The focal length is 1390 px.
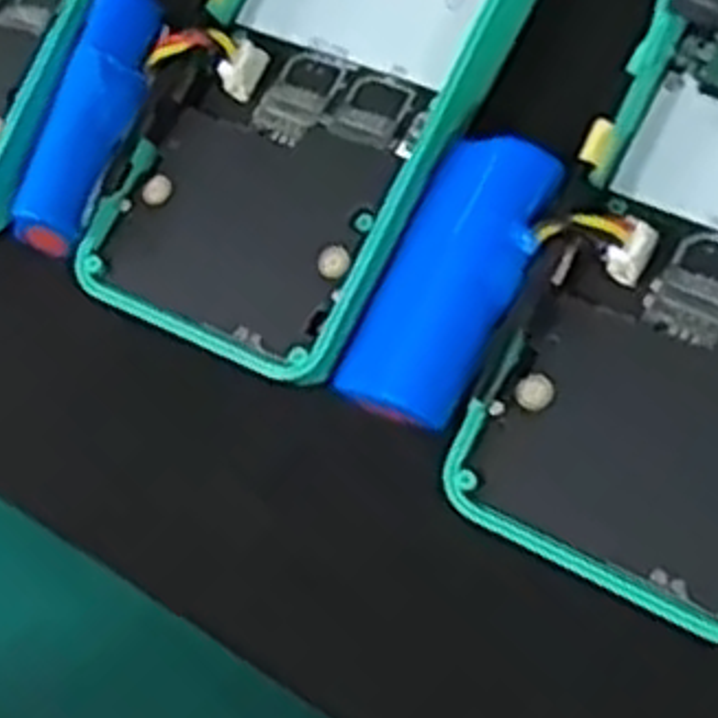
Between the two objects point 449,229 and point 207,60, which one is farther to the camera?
point 207,60

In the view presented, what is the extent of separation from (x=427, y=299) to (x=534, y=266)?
25mm

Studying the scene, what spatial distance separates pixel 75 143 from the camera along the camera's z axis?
33.5 cm

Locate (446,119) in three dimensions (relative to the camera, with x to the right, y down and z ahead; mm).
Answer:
(21, -56, 324)

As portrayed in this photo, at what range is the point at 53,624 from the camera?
13.56 inches

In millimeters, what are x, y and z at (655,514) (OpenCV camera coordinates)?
(61, 32, 293)

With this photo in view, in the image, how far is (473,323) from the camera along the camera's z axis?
30.6cm

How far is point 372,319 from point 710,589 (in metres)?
0.093

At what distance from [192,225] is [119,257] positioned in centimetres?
2.0

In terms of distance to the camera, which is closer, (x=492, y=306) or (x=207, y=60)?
(x=492, y=306)

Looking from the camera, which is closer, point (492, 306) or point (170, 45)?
point (492, 306)

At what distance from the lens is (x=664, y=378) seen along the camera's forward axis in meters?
0.302

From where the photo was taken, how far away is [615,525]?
0.296 metres

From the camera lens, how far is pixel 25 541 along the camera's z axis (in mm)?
355

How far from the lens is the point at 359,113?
1.123ft

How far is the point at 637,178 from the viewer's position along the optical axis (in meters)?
0.321

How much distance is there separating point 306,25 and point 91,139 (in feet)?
0.210

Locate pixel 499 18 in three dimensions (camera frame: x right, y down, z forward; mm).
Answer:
(33, -81, 326)

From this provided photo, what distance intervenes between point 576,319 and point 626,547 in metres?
0.051

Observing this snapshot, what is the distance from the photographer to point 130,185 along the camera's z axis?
1.135 feet

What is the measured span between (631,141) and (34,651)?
0.622 ft
